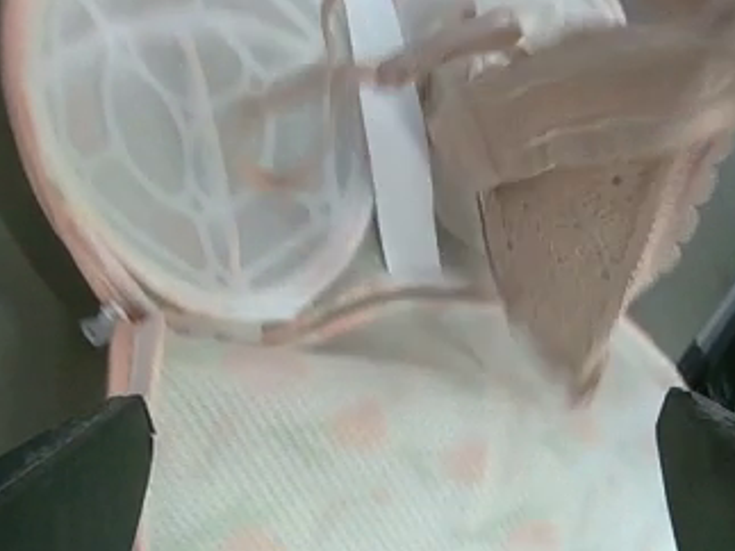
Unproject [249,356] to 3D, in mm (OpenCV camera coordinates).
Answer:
(-36, 25, 275)

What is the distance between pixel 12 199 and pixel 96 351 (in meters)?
0.055

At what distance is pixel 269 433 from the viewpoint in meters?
0.275

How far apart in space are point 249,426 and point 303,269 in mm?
78

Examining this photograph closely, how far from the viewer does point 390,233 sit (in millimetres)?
358

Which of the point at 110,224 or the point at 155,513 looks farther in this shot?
the point at 110,224

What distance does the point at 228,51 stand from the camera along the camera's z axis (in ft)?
1.095

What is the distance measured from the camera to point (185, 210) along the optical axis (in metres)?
0.312

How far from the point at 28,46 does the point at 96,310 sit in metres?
0.086

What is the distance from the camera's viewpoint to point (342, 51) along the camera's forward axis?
35.1 centimetres

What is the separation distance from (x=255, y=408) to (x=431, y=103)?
15.4 centimetres

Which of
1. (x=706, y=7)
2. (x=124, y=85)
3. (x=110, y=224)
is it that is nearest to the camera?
(x=706, y=7)

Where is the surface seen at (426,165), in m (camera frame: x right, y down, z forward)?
(0.024, -0.045, 0.368)

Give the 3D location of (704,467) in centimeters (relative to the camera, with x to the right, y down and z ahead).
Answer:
(4.8, 2.7, 12.3)

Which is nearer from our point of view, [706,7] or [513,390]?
[706,7]

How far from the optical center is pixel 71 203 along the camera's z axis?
0.842 ft

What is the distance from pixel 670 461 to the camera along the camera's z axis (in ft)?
0.458

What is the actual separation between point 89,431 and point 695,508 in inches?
3.43

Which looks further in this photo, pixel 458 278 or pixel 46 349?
pixel 458 278

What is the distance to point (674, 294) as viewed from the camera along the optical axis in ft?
1.603

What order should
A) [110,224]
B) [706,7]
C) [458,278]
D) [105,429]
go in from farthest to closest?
[458,278]
[110,224]
[706,7]
[105,429]

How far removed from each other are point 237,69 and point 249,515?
164 mm

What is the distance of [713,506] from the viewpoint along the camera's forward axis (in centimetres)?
11.9
